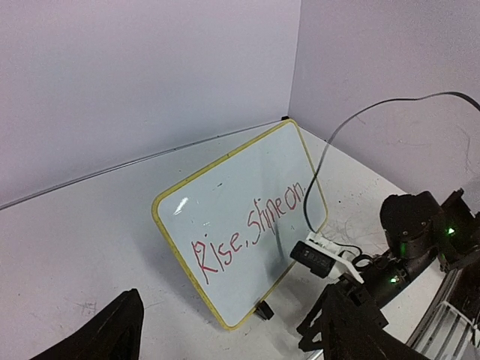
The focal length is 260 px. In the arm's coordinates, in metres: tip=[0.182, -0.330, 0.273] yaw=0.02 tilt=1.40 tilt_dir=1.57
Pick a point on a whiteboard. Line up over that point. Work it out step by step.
Whiteboard: at (225, 191)
Spot straight below the gripper: below the image
Offset right in the image: about -0.003 m
Offset up in the image: about 0.208 m
Image right, in the arm's axes = (cos(yaw), sin(yaw)) = (cos(0.02), sin(0.02)) = (1.000, 0.020)
Image up, in the arm's axes = (-sin(yaw), cos(yaw)) = (-0.020, 1.000)
Move = offset right * image right + offset up * image up = -0.003 * (1.000, 0.020) + 0.208 * (-0.020, 1.000) = (-0.007, 0.208) m
Target = tip + move = (0.182, -0.330) + (-0.007, 0.208) = (0.175, -0.122) m
Length of the move = sqrt((-0.007)^2 + 0.208^2) = 0.208 m
Lined up to begin with (within 0.02 m)? 0.208 >= 0.02, so no
